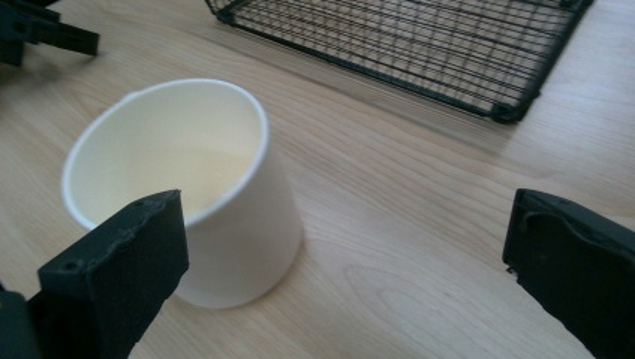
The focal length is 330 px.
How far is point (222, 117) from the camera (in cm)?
16.0
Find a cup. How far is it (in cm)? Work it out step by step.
Position in the image: (181, 138)
Endpoints: (103, 114), (296, 254)
Size in the image = √((296 - 103)² + (254 - 114)²) = 238 px
Actual size ≈ 11.5 cm
Depth = focal length · actual size / size in the image = 330 · 11.5 / 238 = 15.9 cm
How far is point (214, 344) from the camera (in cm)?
16.8
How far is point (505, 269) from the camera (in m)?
0.174
